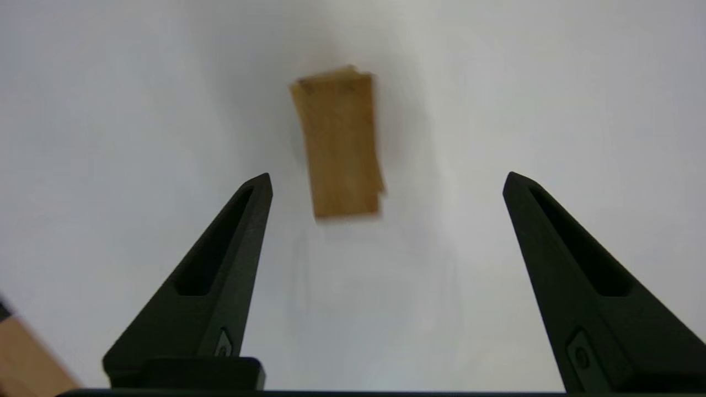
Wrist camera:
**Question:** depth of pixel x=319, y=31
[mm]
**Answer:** roughly 196 mm

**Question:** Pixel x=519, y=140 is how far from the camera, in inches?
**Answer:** roughly 9.1 in

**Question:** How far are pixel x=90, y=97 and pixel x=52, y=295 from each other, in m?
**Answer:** roughly 0.137 m

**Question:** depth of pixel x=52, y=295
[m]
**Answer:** roughly 0.235 m

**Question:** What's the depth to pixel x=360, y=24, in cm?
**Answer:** roughly 19.7 cm

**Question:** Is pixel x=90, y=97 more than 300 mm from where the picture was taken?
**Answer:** no

